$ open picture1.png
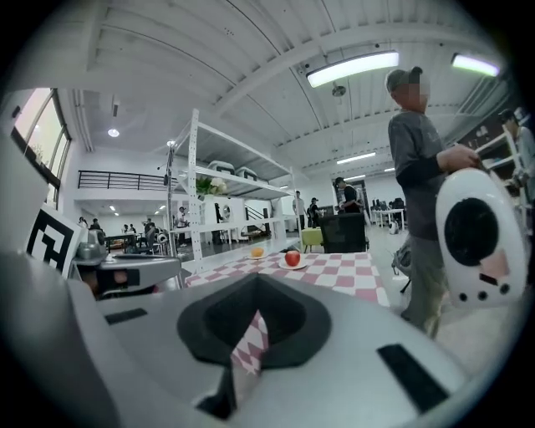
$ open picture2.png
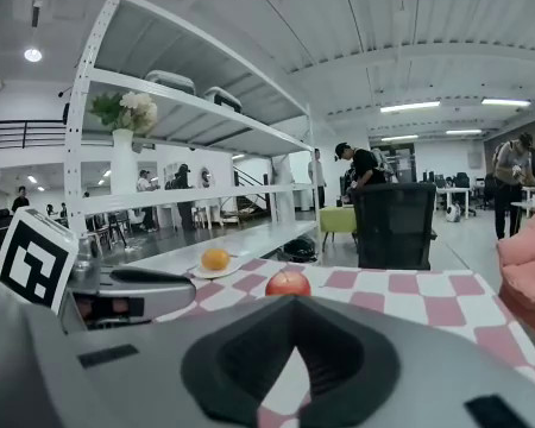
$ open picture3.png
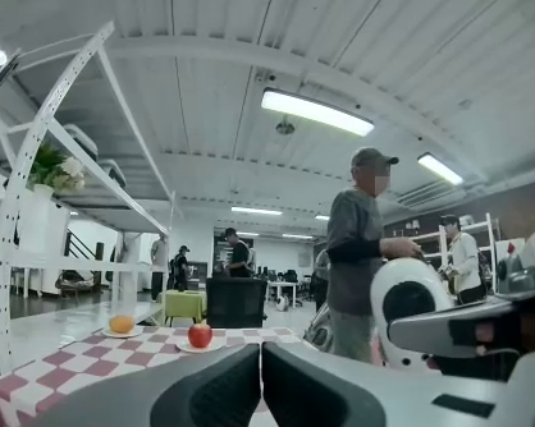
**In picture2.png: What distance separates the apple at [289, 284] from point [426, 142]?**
Around 5.7m.

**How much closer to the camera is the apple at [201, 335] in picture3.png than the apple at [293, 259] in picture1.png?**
0.1m.

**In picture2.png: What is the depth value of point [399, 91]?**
Around 2.5m.

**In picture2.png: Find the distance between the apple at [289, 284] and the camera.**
Around 0.3m.

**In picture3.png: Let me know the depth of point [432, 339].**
Around 0.1m.

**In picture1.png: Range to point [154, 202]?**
Around 4.7m.

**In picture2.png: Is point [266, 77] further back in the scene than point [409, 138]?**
No.

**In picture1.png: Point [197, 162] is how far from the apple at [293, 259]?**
Around 1.5m.

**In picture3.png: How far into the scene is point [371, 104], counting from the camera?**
Around 1.7m.

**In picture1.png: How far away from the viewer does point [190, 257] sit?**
Around 3.0m.

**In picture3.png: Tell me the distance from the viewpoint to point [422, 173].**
Around 3.1m.

